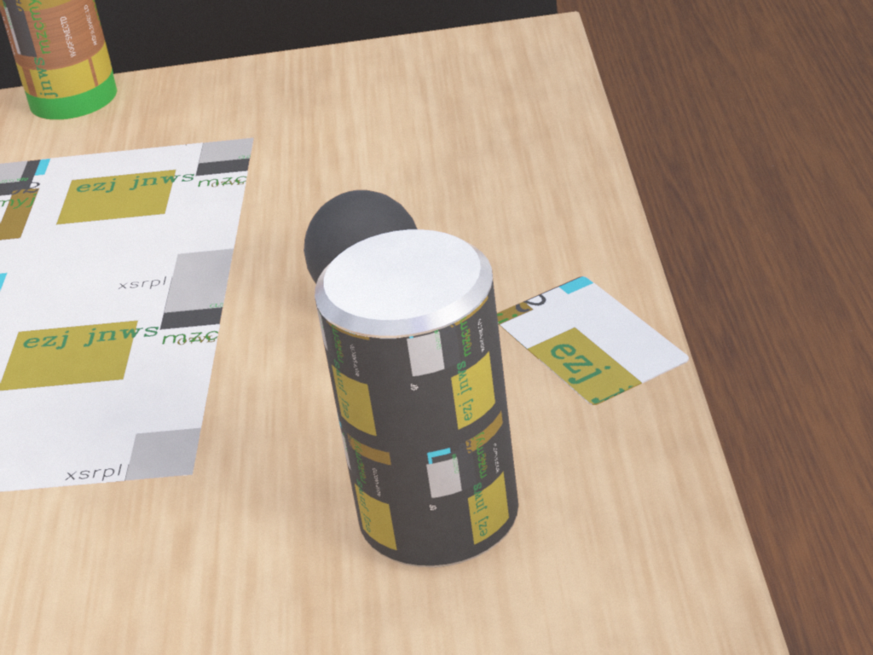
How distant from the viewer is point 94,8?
0.977 meters

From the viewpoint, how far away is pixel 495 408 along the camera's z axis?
61.1cm

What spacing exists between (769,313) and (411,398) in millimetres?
1470

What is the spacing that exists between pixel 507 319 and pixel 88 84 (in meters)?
0.357

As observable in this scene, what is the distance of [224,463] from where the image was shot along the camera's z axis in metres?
0.708

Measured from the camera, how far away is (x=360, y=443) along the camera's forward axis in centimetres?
61.0

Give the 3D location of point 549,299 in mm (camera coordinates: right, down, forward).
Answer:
(54, -13, 778)

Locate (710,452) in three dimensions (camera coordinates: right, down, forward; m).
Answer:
(0.115, 0.052, 0.678)

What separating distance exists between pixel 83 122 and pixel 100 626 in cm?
43.3

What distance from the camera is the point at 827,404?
1.842 meters

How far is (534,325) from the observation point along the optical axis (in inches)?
30.03

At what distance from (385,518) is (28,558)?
15.9 cm

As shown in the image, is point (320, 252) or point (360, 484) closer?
point (360, 484)

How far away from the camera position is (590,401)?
71.3 cm

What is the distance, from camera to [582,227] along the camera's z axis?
0.828m

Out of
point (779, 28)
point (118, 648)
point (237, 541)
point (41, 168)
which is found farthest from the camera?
point (779, 28)

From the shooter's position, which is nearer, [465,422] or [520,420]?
[465,422]
